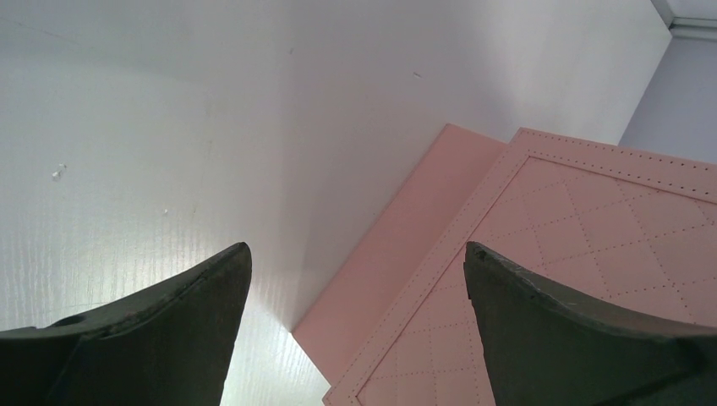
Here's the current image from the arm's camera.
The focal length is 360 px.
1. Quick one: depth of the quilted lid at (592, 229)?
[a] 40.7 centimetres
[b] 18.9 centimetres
[b]
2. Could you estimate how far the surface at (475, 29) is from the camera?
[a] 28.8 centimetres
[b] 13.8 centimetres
[a]
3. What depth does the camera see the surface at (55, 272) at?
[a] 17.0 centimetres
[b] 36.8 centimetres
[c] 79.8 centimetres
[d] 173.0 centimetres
[a]
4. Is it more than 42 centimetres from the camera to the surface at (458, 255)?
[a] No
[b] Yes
[a]
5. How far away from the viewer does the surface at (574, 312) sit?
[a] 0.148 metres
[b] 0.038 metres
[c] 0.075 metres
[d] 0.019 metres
[c]
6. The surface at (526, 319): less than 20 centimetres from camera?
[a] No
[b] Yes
[b]
